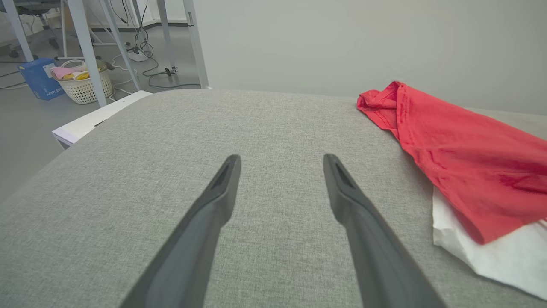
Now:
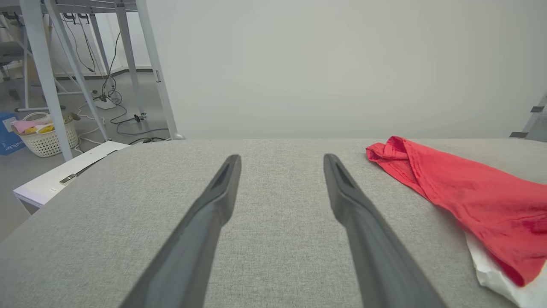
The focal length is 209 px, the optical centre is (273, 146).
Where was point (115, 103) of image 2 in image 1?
[147, 55]
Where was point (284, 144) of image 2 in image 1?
[331, 100]
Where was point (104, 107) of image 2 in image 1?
[137, 59]
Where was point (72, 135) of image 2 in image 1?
[107, 84]
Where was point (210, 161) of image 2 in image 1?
[247, 110]
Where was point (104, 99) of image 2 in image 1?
[136, 51]
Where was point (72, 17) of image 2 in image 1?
out of view
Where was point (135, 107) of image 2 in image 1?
[166, 60]
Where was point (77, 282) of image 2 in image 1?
[102, 224]
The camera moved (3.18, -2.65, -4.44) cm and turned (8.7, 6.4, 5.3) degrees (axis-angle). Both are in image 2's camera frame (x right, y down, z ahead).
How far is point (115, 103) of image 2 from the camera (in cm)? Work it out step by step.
In image 1: (147, 55)
Lens distortion: small
Corrected for the turn = (147, 55) rotated by (-8.7, -6.4, -5.3) degrees = (113, 98)
Disparity in y = 98 - 103 = -5 px, too small to triangulate
Estimated depth ≈ 170.3 cm
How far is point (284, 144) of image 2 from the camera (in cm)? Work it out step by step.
In image 1: (331, 100)
Lens distortion: small
Corrected for the turn = (331, 100) rotated by (-8.7, -6.4, -5.3) degrees = (303, 129)
Disparity in x = 303 - 284 = 19 px
Pixels from centre = 303 - 273 = 30 px
Depth = (focal length × move right - pixels from centre × move ahead) / disparity = (209 × 3.18 - 30 × (-4.44)) / 19 = (664.62 - (-133.2)) / 19 = 797.82 / 19 = 42.0 cm
